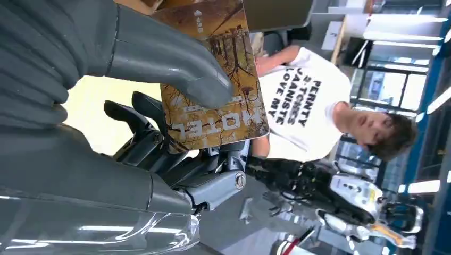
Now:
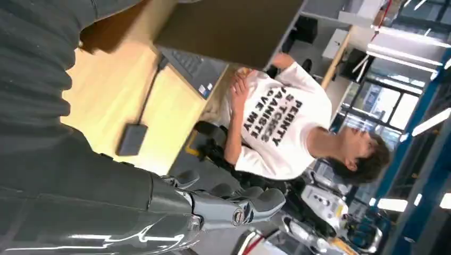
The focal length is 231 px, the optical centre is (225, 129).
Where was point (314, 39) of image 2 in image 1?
[310, 36]
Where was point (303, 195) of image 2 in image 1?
[332, 186]
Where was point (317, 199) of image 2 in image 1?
[347, 187]
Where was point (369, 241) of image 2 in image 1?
[410, 222]
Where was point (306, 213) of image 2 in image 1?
[338, 203]
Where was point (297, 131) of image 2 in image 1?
[321, 109]
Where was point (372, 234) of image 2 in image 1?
[412, 214]
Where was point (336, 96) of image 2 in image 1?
hidden
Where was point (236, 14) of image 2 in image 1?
out of view
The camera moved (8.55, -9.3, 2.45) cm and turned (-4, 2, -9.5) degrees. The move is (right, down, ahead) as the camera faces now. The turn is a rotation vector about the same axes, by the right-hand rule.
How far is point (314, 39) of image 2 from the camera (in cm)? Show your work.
Same point in image 1: (310, 36)
Lens distortion: small
Corrected for the turn = (310, 36) rotated by (4, -2, 9.5) degrees = (319, 33)
Disparity in y = 33 - 39 = -6 px, too small to triangulate
Depth ~ 317.4 cm
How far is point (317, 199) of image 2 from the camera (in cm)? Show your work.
Same point in image 1: (347, 187)
Lens distortion: small
Corrected for the turn = (347, 187) rotated by (4, -2, 9.5) degrees = (325, 187)
Disparity in y = 187 - 199 = -12 px
Pixels from centre = 187 - 129 = 58 px
Depth = (focal length * move down - pixels from centre * move ahead) / disparity = (231 * (-9.3) - 58 * 2.45) / (-12) = (-2148.3 - 142.1) / (-12) = -2290.4 / (-12) = 190.9 cm
